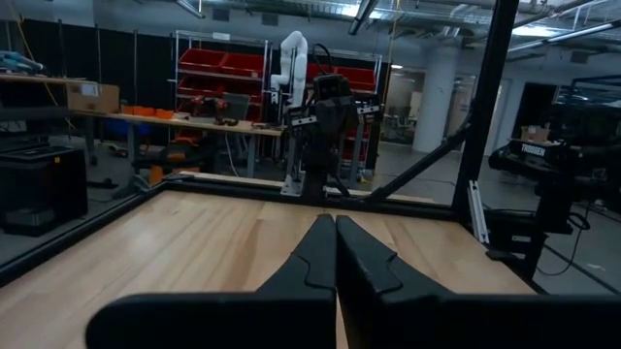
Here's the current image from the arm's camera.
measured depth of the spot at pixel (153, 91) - 361 cm.
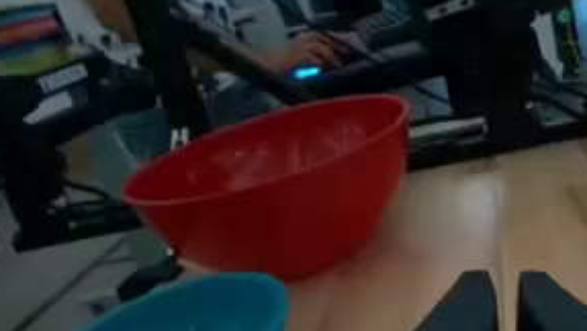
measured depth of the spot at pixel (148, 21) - 77 cm.
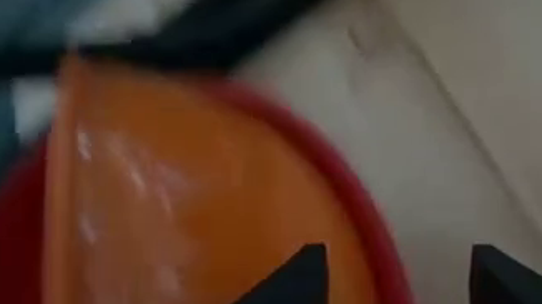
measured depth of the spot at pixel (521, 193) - 23 cm.
